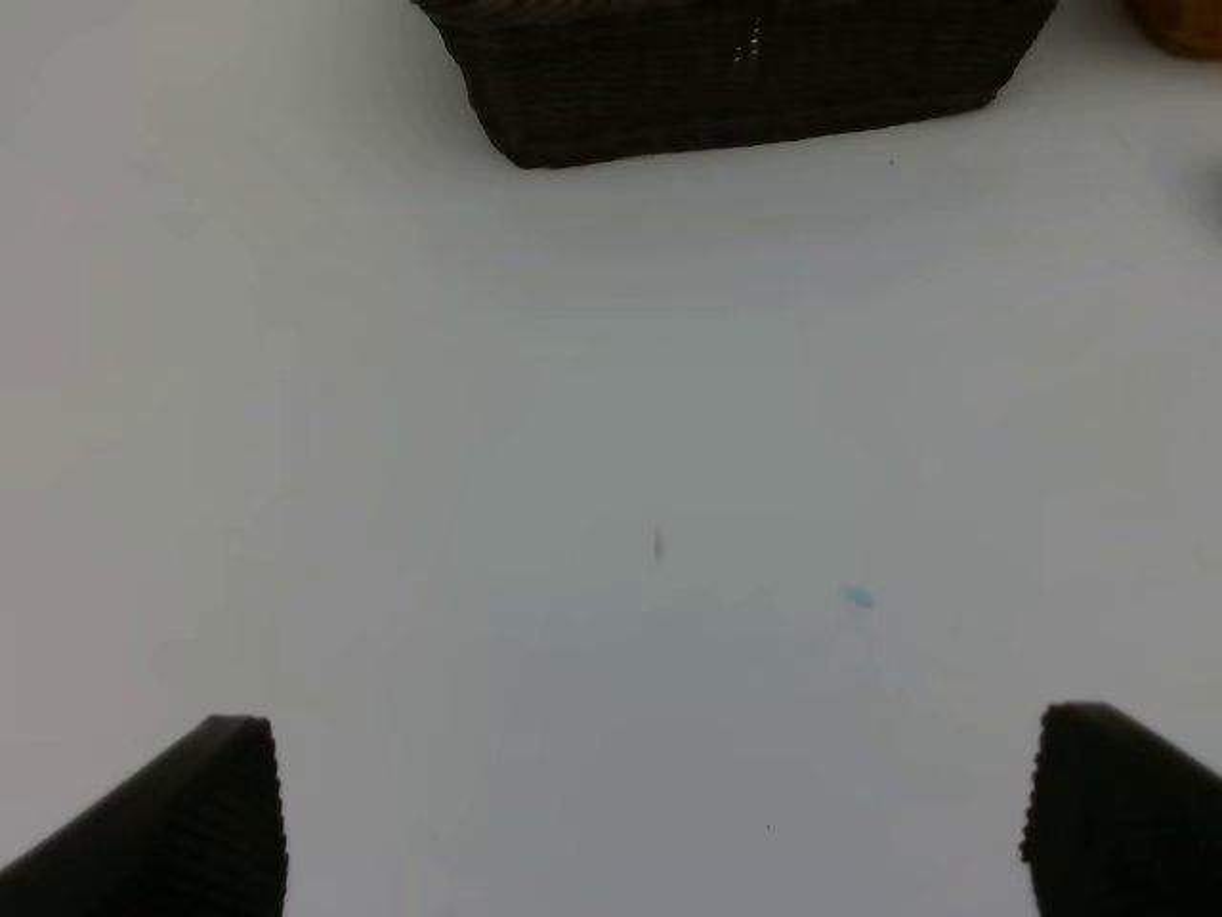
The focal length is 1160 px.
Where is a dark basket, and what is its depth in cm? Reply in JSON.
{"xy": [726, 86], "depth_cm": 50.2}
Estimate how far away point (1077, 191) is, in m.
0.525
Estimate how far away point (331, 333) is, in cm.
47.4
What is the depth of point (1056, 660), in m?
0.390
